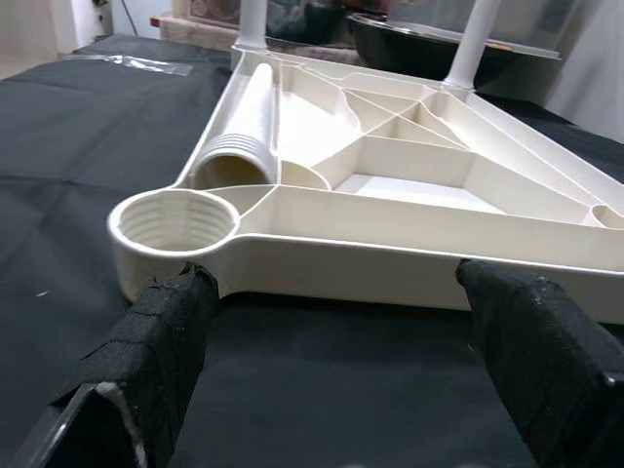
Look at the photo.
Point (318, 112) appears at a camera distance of 17.6 in.
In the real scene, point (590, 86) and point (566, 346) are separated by 33.3 in, point to point.
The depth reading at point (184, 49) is 27.0 in.
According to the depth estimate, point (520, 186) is 11.7 in from the camera.
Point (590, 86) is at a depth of 28.2 in.
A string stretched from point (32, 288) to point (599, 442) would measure 8.1 in.
